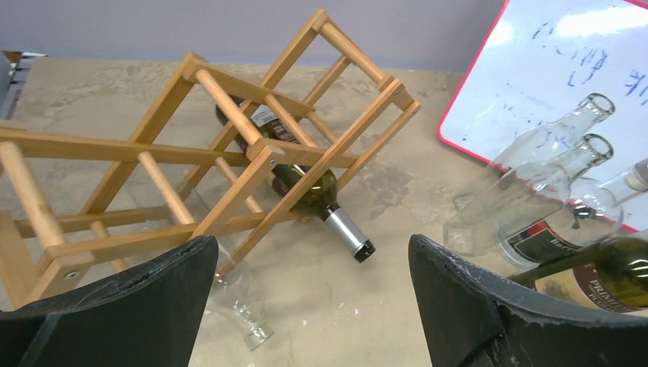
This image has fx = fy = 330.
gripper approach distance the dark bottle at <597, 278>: 7.6 cm.
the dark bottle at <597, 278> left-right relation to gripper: Right.
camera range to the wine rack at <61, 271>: 19.2 cm.
